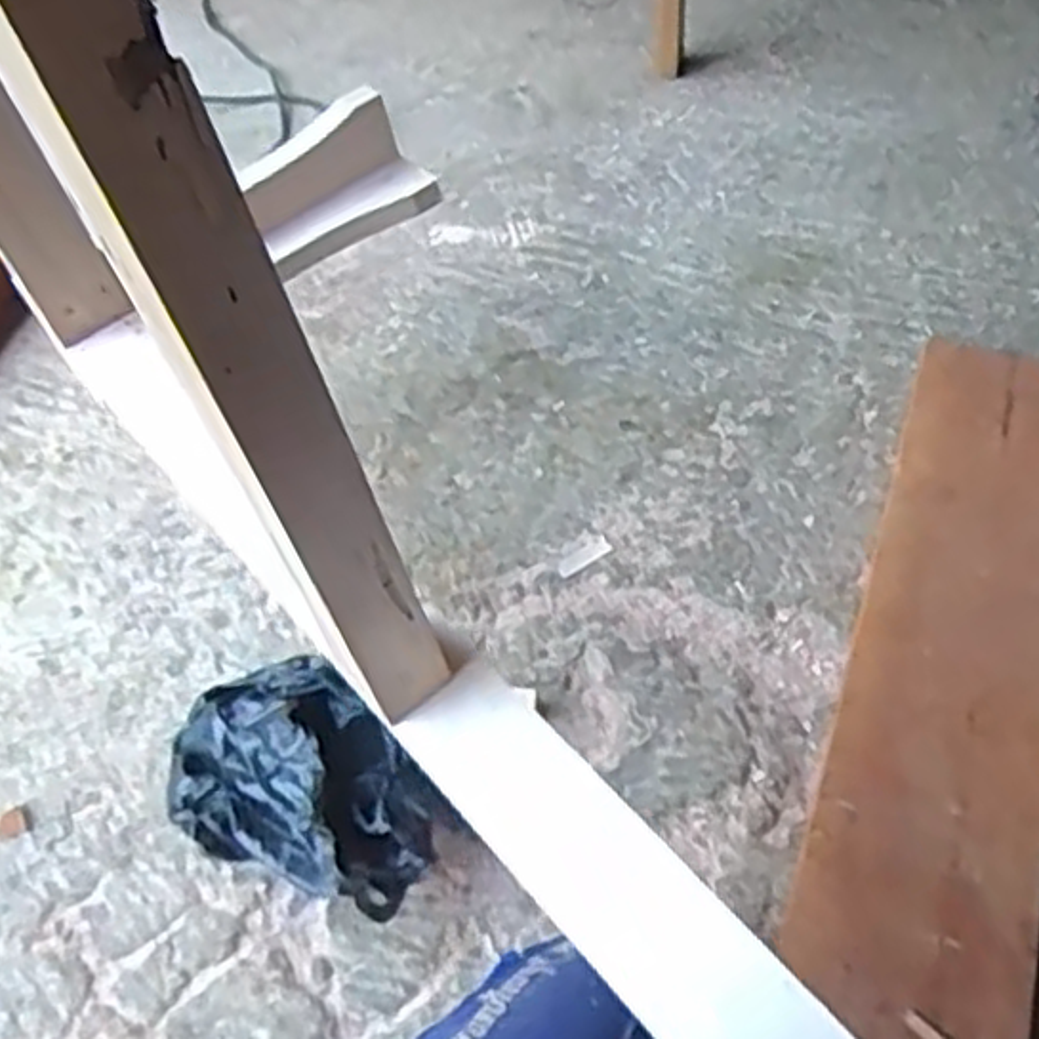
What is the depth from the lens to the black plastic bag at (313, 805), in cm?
84.4
